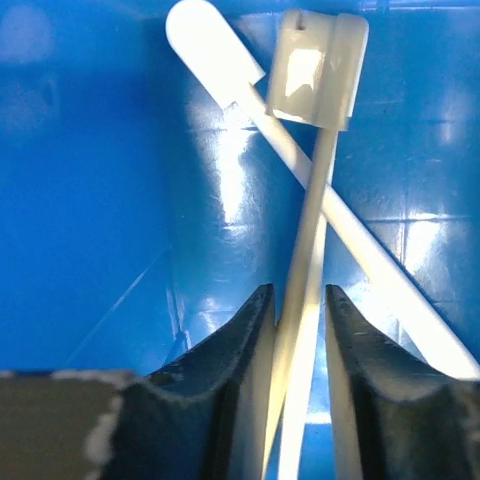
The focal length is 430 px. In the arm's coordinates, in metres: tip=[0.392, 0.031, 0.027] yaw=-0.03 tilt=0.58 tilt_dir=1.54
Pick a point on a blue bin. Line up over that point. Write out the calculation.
Blue bin: at (87, 200)
Going straight down, the gripper lands at: (299, 295)
Offset right in the picture ≈ -0.049 m
Offset up in the picture ≈ 0.041 m
Picture right, in the arm's axes = (cos(yaw), sin(yaw)) = (cos(-0.03), sin(-0.03)) = (1.000, -0.030)
Picture up, in the arm's axes = (-sin(yaw), cos(yaw)) = (0.030, 1.000)
Move = offset right × picture right + offset up × picture up = -0.049 × (1.000, -0.030) + 0.041 × (0.030, 1.000) = (-0.048, 0.042) m
Target = tip + move = (0.392, 0.031) + (-0.048, 0.042) = (0.344, 0.073) m
Distance to move = √((-0.048)² + 0.042²) = 0.064 m
Lined up before moving (within 0.02 m)? 0.064 ≥ 0.02, so no
